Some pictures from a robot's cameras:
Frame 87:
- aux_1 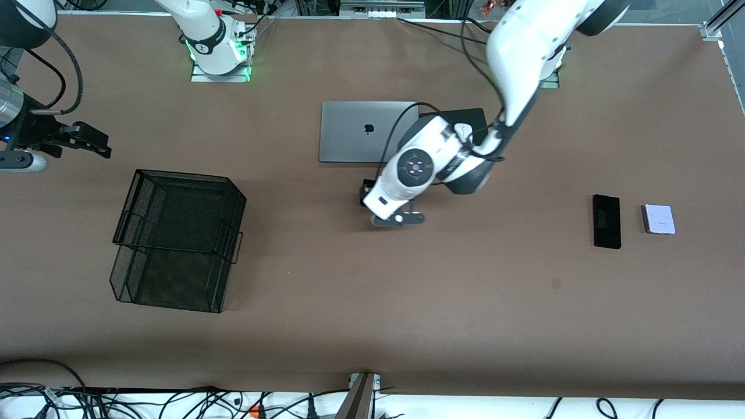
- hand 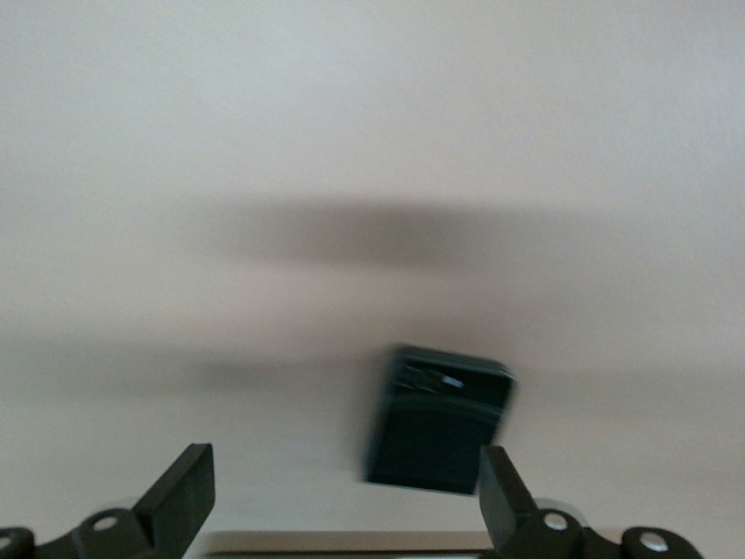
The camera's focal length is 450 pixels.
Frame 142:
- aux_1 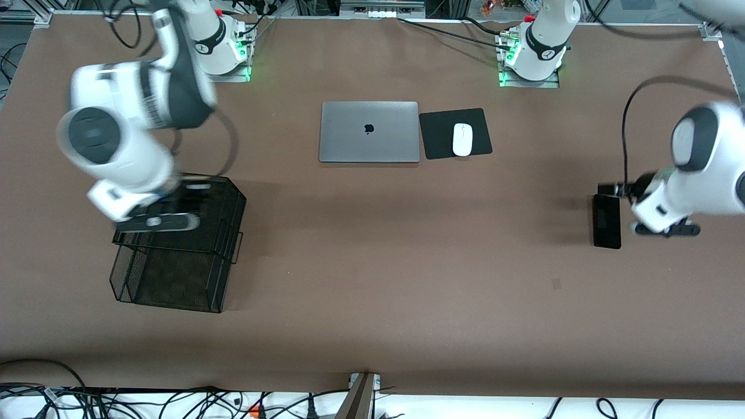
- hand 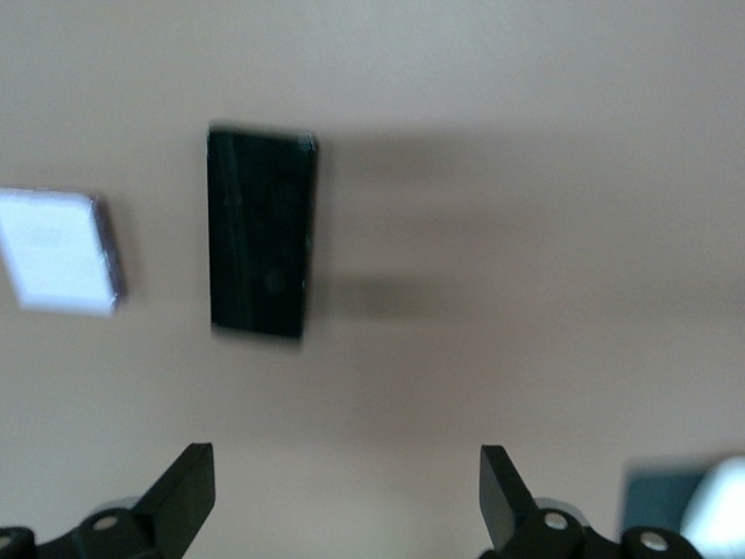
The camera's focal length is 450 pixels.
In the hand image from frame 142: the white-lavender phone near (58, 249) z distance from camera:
32 cm.
